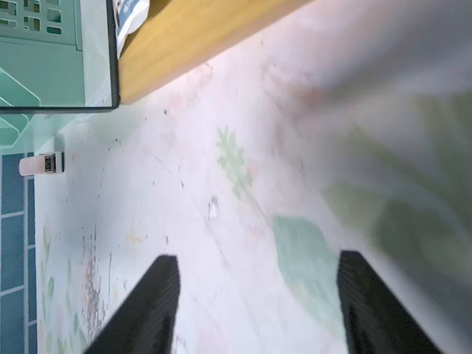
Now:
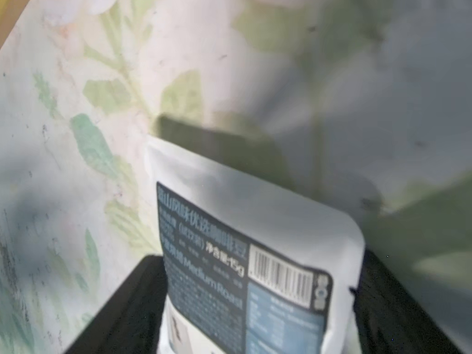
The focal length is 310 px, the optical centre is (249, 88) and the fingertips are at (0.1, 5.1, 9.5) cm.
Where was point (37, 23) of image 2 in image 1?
[252, 70]
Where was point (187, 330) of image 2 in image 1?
out of view
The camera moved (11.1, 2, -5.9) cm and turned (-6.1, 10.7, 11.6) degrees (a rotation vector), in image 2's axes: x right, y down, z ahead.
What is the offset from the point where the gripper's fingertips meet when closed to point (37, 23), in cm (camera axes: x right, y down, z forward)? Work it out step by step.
In image 1: (252, 70)
Lens distortion: small
Corrected for the turn = (252, 70) rotated by (6.1, -10.7, -11.6) degrees = (186, 42)
Disparity in x = 186 - 37 = 149 px
Pixels from centre = 186 - 249 = -63 px
Depth = (focal length × move right - pixels from centre × move ahead) / disparity = (310 × 11.1 - (-63) × (-5.9)) / 149 = (3441 - 371.7) / 149 = 3069.3 / 149 = 20.6 cm
Right of the camera ≈ -14.2 cm
Down from the camera ≈ -4.1 cm
From the fingertips = (right, down, depth) - fingertips = (-14.2, -4.1, 20.6) - (0.1, 5.1, 9.5) = (-14.3, -9.2, 11.1) cm
Would the fingertips close on that exact spot? no
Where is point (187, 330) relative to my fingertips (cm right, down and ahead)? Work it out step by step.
In image 1: out of view, so can't triangulate
Depth ≈ 12.5 cm
Right of the camera ≈ -2.5 cm
Down from the camera ≈ 9.1 cm
From the fingertips = (right, down, depth) - fingertips = (-2.5, 9.1, 12.5) - (0.1, 5.1, 9.5) = (-2.6, 4.0, 3.0) cm
Would the fingertips close on that exact spot? no
